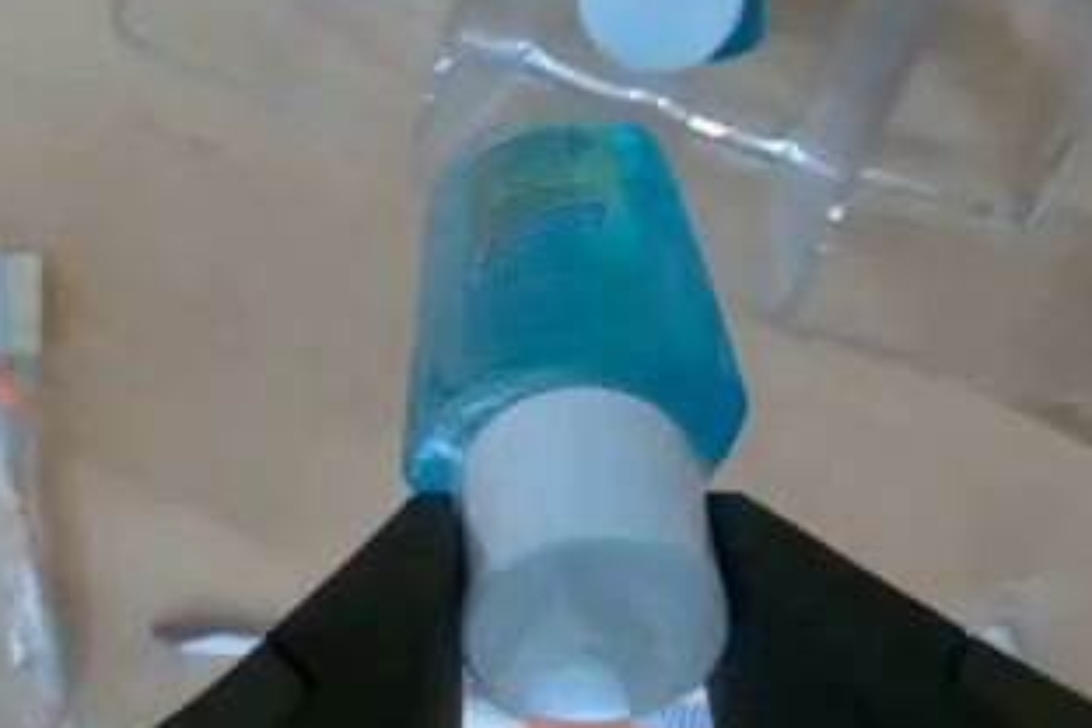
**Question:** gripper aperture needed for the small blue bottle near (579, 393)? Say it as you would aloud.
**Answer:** Three centimetres

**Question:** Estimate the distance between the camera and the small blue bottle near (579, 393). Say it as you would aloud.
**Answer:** Ten centimetres

